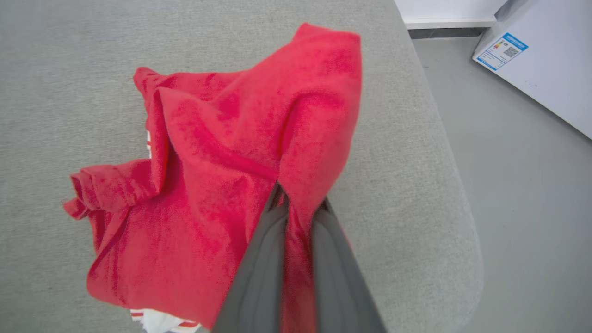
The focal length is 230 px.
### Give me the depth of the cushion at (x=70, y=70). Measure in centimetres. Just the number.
21.5

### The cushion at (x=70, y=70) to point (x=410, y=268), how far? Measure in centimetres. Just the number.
37.5

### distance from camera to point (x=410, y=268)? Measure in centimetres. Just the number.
19.0

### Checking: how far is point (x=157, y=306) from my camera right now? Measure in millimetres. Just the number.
138

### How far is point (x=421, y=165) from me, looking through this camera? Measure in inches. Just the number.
8.4

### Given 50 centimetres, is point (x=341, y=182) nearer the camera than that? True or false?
True.

